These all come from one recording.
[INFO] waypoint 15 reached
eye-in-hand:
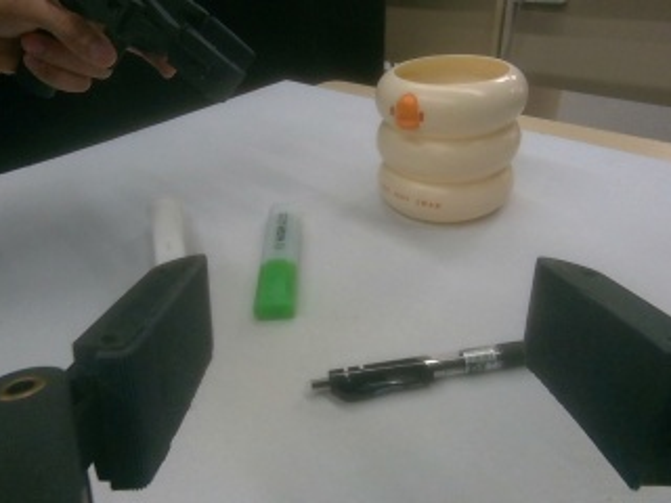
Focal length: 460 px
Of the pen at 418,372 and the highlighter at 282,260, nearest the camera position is the pen.
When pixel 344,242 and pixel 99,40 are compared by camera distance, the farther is pixel 344,242.
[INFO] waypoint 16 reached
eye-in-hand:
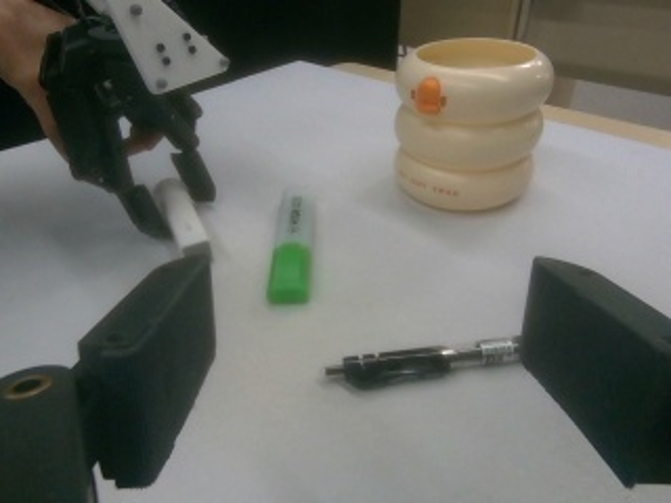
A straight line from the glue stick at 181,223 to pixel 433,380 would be 19.2 cm long.
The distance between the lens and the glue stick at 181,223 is 30.6 cm.
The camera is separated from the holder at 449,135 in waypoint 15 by 29.4 cm.
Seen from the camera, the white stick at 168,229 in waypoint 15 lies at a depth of 32.1 cm.
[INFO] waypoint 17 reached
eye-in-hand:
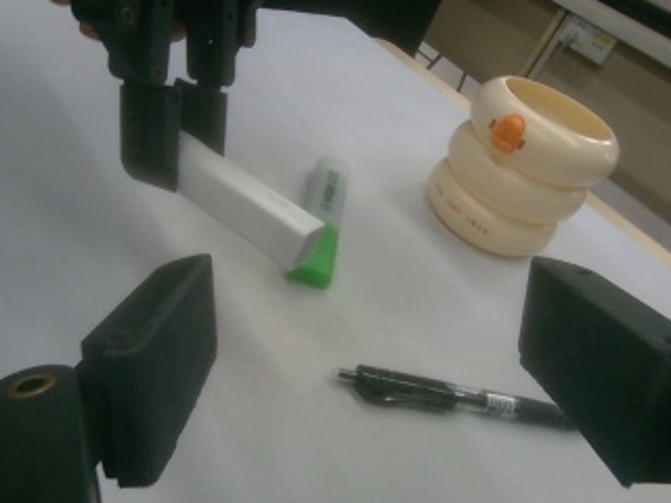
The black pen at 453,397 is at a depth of 21.9 cm.
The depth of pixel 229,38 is 19.7 cm.
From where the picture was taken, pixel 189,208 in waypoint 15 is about 38.8 cm away.
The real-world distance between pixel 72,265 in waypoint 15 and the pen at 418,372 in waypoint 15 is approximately 26.2 cm.
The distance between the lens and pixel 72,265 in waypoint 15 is 32.9 cm.
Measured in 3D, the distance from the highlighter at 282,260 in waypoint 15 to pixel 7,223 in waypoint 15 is 26.8 cm.
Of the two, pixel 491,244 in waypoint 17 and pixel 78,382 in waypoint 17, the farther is pixel 491,244 in waypoint 17.
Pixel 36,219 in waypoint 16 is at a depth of 35.5 cm.
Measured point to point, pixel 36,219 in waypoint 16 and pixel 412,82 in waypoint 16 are 30.4 cm apart.
